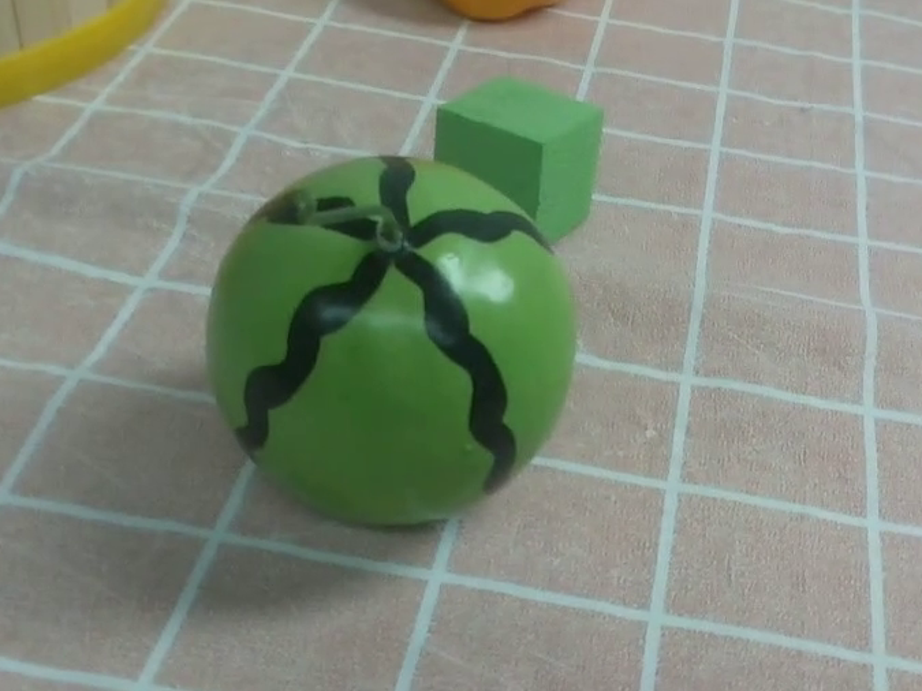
**the depth at the toy watermelon (mm)? Leave out the unit.**
225

**Do you know how wide the toy watermelon is (mm)? Leave out the unit.**
72

